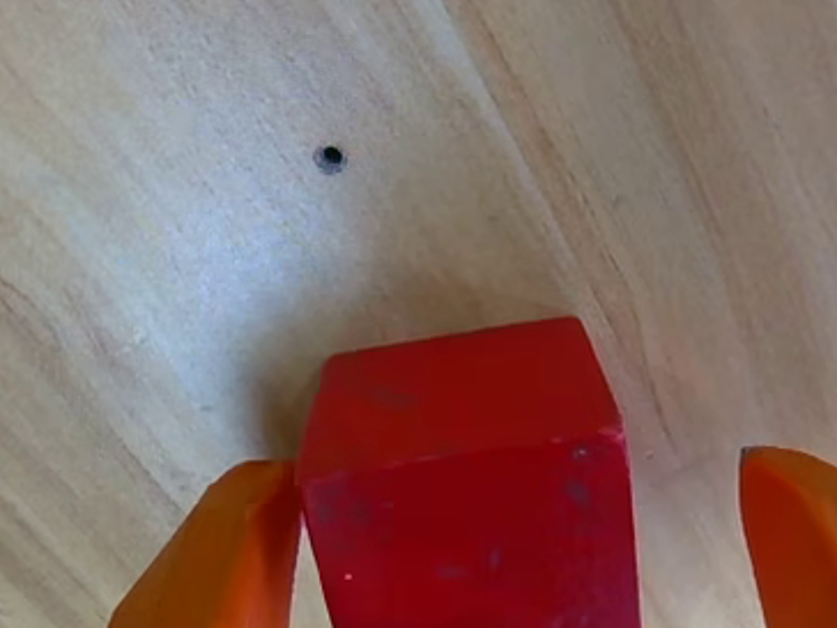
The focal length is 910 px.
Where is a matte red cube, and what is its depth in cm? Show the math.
Position in the image: (463, 475)
Opposite edges: (311, 545), (632, 497)
Apparent span = sqrt((632 - 311)**2 + (545 - 497)**2) = 325 px
True span ~ 3.8 cm
Depth = focal length * true span / apparent span = 910 * 3.8 / 325 = 10.6 cm
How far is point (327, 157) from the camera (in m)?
0.128
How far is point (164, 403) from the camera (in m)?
0.145
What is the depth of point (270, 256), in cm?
13.5
